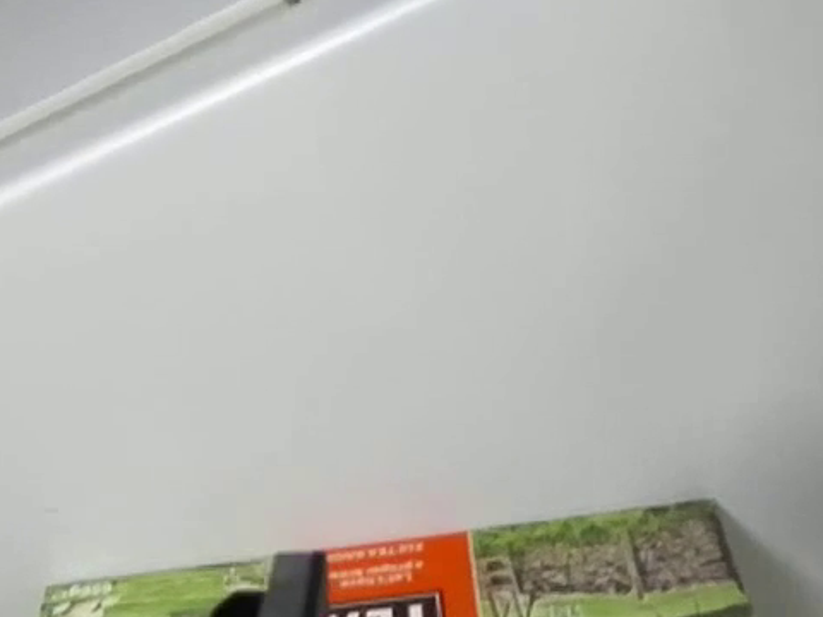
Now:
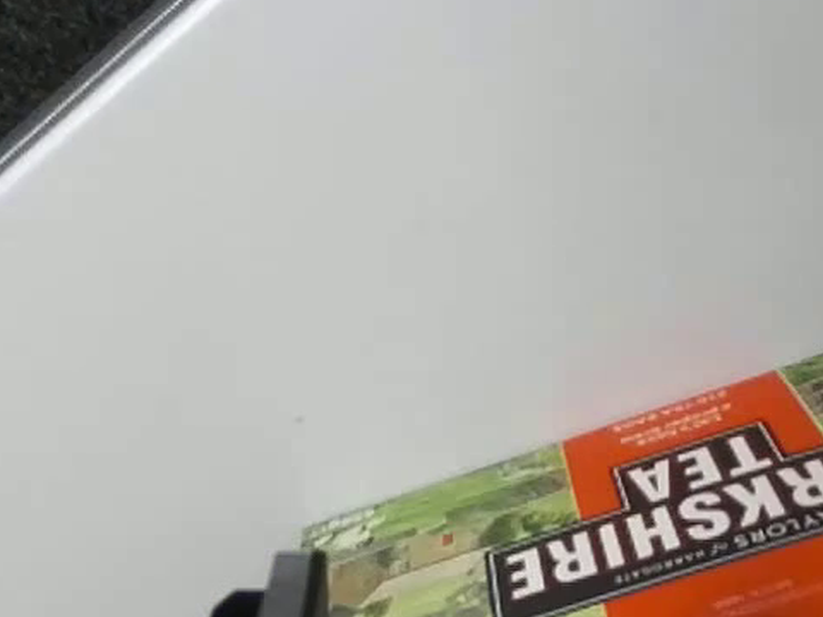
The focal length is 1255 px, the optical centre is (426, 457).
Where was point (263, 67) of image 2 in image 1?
[51, 262]
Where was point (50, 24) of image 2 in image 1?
out of view
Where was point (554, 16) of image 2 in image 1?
[316, 266]
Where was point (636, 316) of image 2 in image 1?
[356, 480]
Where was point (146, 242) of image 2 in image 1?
out of view
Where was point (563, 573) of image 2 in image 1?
out of view
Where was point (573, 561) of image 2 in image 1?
out of view
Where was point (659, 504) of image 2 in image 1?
out of view
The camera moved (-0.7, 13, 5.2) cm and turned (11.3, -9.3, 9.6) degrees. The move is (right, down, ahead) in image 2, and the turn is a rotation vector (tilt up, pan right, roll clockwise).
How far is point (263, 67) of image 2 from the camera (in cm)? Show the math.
Match in image 1: (51, 262)
Lens distortion: small
Without the rotation = (51, 262) rotated by (-11.3, 9.3, -9.6) degrees = (260, 559)
Parallax in y = 559 - 67 = 492 px
Pixels from centre = 559 - 457 = 102 px
Depth = (focal length * move down - pixels from centre * move ahead) / parallax = (1255 * 13 - 102 * 5.2) / 492 = (16315 - 530.4) / 492 = 15784.6 / 492 = 32.1 cm
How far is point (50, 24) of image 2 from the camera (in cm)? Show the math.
Match in image 1: out of view, so can't triangulate
Depth: about 113.5 cm
